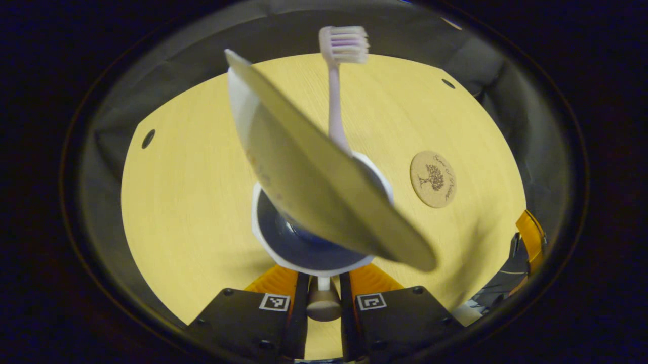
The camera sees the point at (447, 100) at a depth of 0.289 m.
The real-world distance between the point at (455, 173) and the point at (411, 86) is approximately 0.269 m.
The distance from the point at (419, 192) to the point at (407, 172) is 0.039 m.
